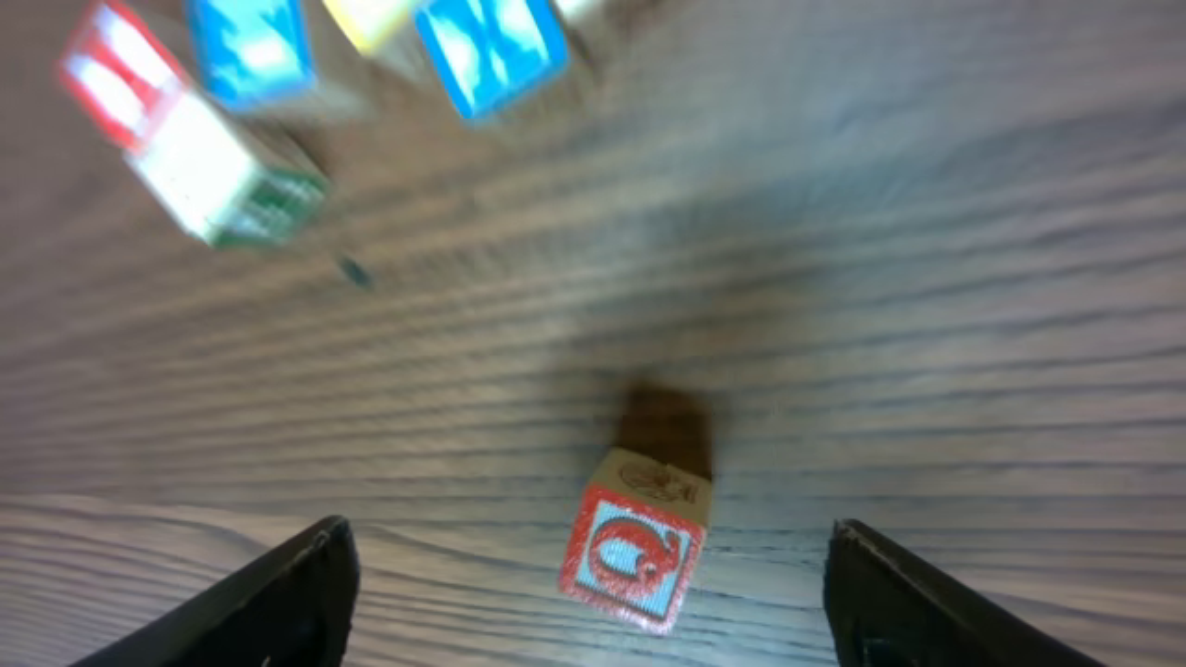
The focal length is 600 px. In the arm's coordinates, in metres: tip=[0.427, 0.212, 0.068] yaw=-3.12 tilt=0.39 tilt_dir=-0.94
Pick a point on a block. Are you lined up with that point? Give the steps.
Block: pixel (640, 528)
Going straight down, the gripper lands at: (650, 429)
Gap right in the image ≈ 0.003 m
Gap up in the image ≈ -0.015 m
Image right, in the arm's axes = (cos(yaw), sin(yaw)) = (cos(-3.12), sin(-3.12)) = (-1.000, -0.022)
Image up, in the arm's axes = (-sin(yaw), cos(yaw)) = (0.022, -1.000)
Move = gap right * image right + gap up * image up = 0.003 * (-1.000, -0.022) + (-0.015) * (0.022, -1.000) = (-0.003, 0.015) m
Target = tip + move = (0.427, 0.212) + (-0.003, 0.015) = (0.424, 0.227) m
Length of the move = sqrt((-0.003)^2 + 0.015^2) = 0.015 m
Lined up (within 0.02 m)? 0.015 < 0.02, so yes
